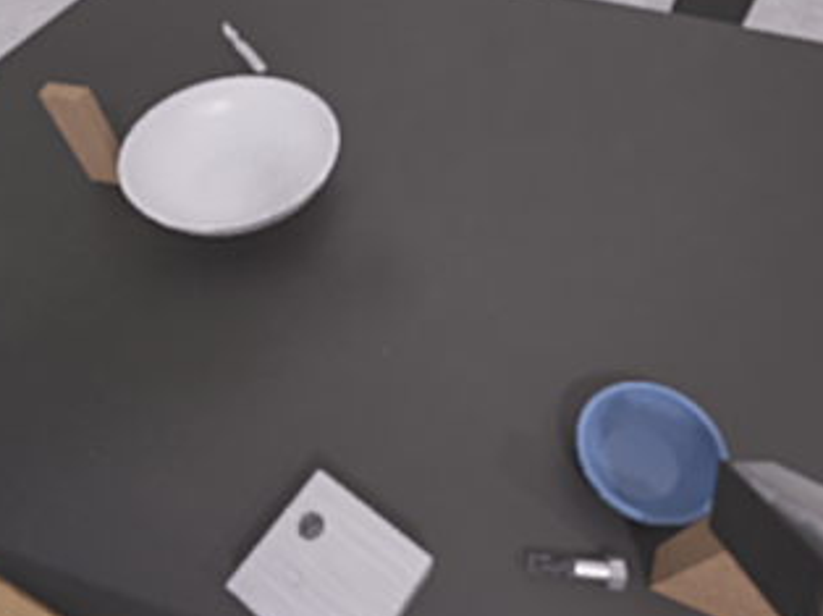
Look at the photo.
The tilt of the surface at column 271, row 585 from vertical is 90°.
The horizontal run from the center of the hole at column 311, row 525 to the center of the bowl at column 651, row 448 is 8.4 in.
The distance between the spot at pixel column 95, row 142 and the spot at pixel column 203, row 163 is 3.6 in.
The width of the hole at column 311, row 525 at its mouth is 0.7 in.
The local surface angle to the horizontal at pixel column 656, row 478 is 0°.
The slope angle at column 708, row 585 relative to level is 90°.
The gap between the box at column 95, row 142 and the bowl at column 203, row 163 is 0.5 in.
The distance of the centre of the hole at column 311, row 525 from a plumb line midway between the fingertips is 3.0 in.
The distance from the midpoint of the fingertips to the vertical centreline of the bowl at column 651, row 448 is 7.7 in.
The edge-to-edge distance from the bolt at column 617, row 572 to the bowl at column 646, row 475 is 0.9 in.
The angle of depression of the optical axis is 58°.
